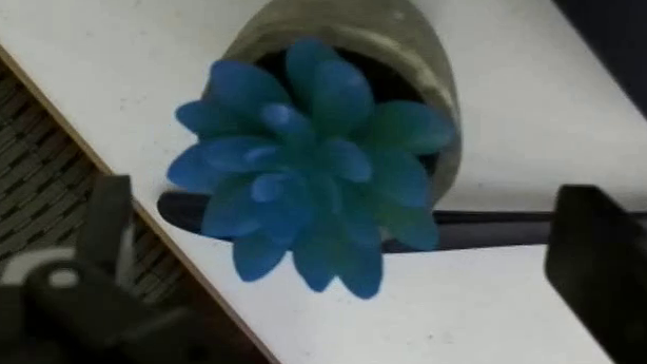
Query: Need to know if the plant at (316, 158) is further from the camera than the surface at (508, 221). Write 1 for yes and 0 for no.
Result: 0
Query: how far away is the surface at (135, 142) from the camera in this shot
Result: 0.26 m
Query: hey which is further back, the surface at (62, 172) or the surface at (43, 70)
Result: The surface at (62, 172)
Query: For my depth test, please say which of the surface at (443, 5) and the surface at (249, 187) is the farther object.
Result: The surface at (443, 5)
Query: is the camera less than 0.26 m away from the surface at (422, 157)
Write 1 for yes and 0 for no.
Result: 1
Query: What's the length of the vector from the plant at (316, 158) to the surface at (443, 5)?
Result: 0.07 m
Query: The surface at (43, 70) from the surface at (422, 157), distance?
Result: 0.14 m
Query: what's the real distance the surface at (135, 142) to the surface at (508, 221)
Result: 0.12 m
